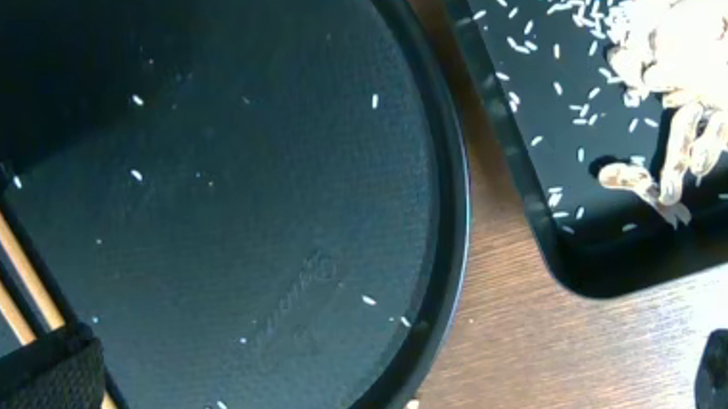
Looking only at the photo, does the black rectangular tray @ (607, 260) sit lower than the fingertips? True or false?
False.
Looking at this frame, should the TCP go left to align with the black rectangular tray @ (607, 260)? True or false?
False.
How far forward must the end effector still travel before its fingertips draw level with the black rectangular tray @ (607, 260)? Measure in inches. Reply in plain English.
Looking down the gripper's axis, the fingertips are behind the black rectangular tray @ (607, 260) by 7.0 inches.
